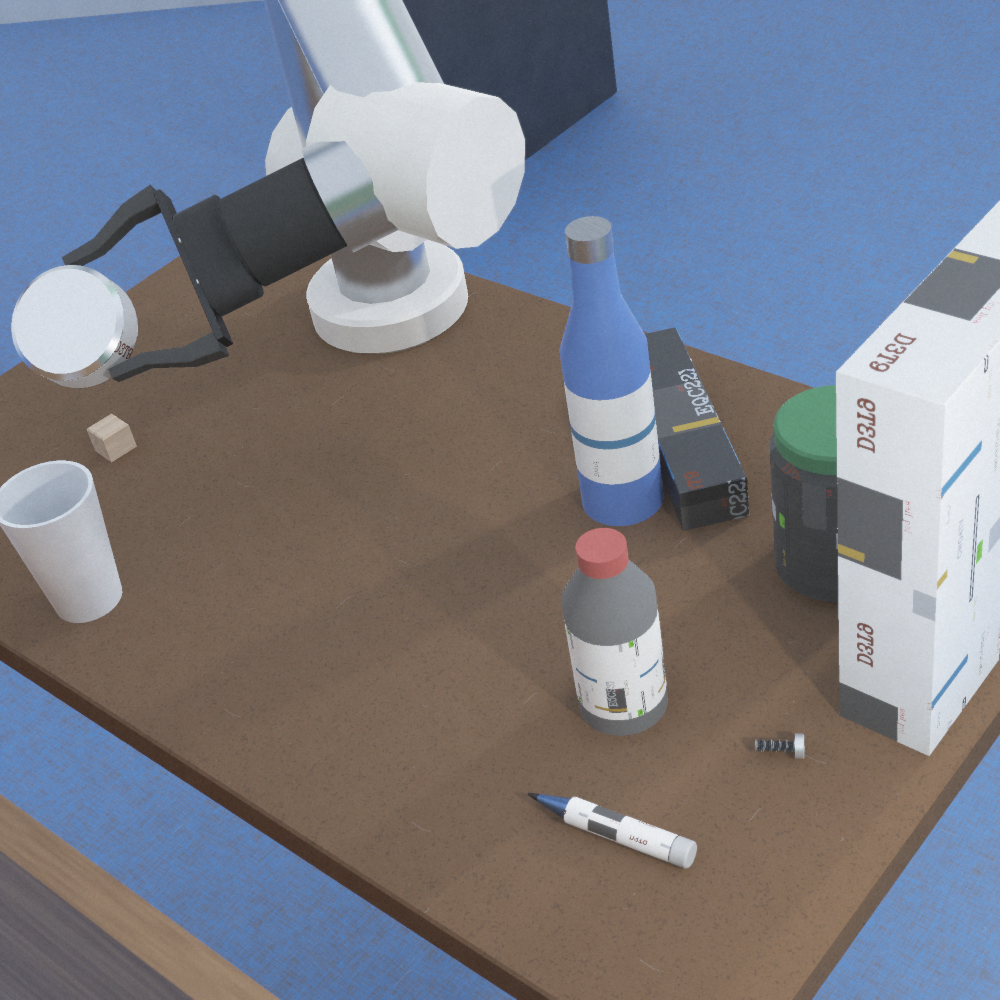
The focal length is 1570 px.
The distance between the camera and the bolt at (784, 746) comes out to 95 cm.
Between the bolt at (784, 746) and the cup at (63, 541), the distance is 51 cm.
Ranking the point at (760, 109) and the point at (482, 464) by depth, the farther comes out as the point at (760, 109).
The actual distance between the box at (692, 440) and the point at (941, 135) is close to 196 cm.
Of the cup at (63, 541) and the block at (111, 437), the shallower in depth is the cup.
In camera coordinates, the box at (692, 440) has a depth of 114 cm.
